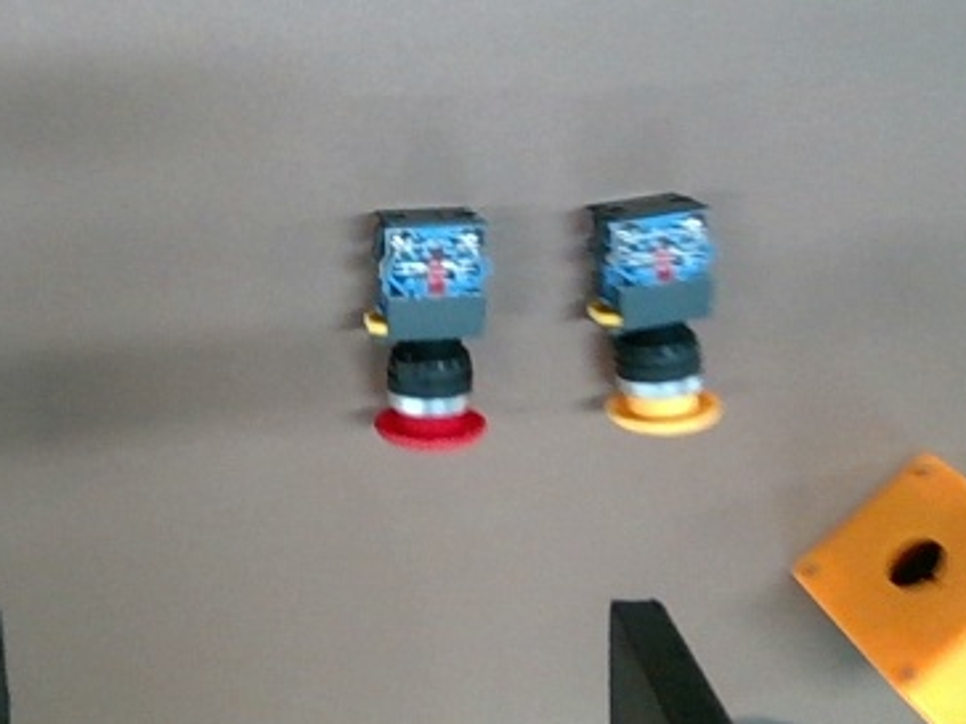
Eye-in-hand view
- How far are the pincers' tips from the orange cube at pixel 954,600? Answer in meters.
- 0.279 meters
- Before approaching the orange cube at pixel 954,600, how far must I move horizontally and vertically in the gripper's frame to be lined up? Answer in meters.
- Right 0.207 meters, down 0.079 meters
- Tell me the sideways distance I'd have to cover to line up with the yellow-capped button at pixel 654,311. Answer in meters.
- Right 0.104 meters
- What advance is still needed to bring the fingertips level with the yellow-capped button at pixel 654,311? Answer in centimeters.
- 17.7 centimeters
